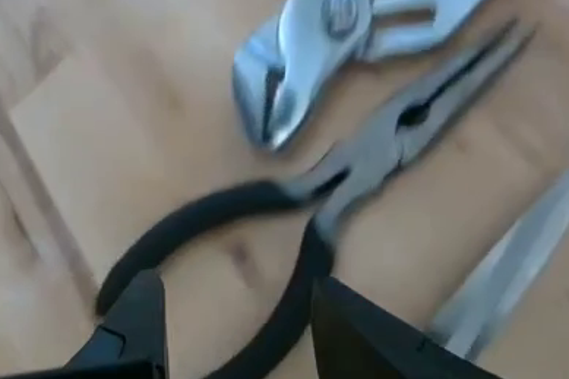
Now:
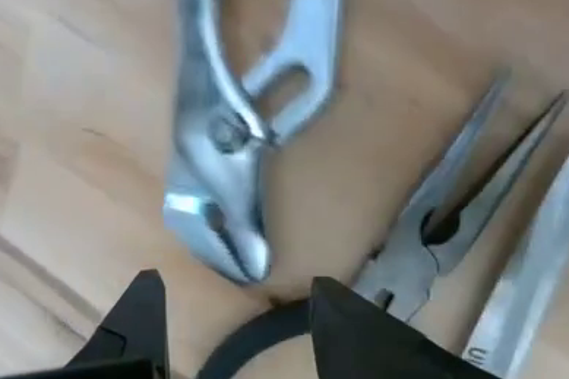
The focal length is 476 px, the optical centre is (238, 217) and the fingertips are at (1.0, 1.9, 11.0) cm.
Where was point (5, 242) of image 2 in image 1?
[11, 129]
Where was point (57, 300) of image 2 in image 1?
[27, 199]
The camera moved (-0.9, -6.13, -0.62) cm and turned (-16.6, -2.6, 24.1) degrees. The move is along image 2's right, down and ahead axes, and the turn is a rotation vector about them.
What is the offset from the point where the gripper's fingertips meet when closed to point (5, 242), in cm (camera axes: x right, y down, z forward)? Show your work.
In image 1: (11, 129)
Lens distortion: small
With the camera's turn undone = (11, 129) rotated by (16.6, 2.6, -24.1) degrees = (-24, 88)
Disparity in y = 88 - 242 = -154 px
Pixels from centre = 88 - 217 = -129 px
Depth = (focal length * move down - pixels from centre * move ahead) / disparity = (476 * (-6.13) - (-129) * (-0.62)) / (-154) = (-2917.88 - 79.98) / (-154) = -2997.86 / (-154) = 19.5 cm
Right of the camera = (x - centre x) * depth / focal length = (5 - 238) * 19.5 / 476 = -9.5 cm
Down from the camera = (y - centre y) * depth / focal length = (242 - 217) * 19.5 / 476 = 1.0 cm
From the fingertips = (right, down, depth) - fingertips = (-9.5, 1.0, 19.5) - (1.0, 1.9, 11.0) = (-10.5, -0.9, 8.5) cm
Would closing now pinch that exact spot? no
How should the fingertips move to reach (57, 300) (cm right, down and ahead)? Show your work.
In image 1: (27, 199)
Lens distortion: small
With the camera's turn undone = (27, 199) rotated by (16.6, 2.6, -24.1) degrees = (29, 148)
Disparity in y = 148 - 300 = -152 px
Pixels from centre = 148 - 217 = -69 px
Depth = (focal length * move down - pixels from centre * move ahead) / disparity = (476 * (-6.13) - (-69) * (-0.62)) / (-152) = (-2917.88 - 42.78) / (-152) = -2960.66 / (-152) = 19.5 cm
Right of the camera = (x - centre x) * depth / focal length = (57 - 238) * 19.5 / 476 = -7.4 cm
Down from the camera = (y - centre y) * depth / focal length = (300 - 217) * 19.5 / 476 = 3.4 cm
From the fingertips = (right, down, depth) - fingertips = (-7.4, 3.4, 19.5) - (1.0, 1.9, 11.0) = (-8.4, 1.5, 8.5) cm
Would closing now pinch that exact spot? no
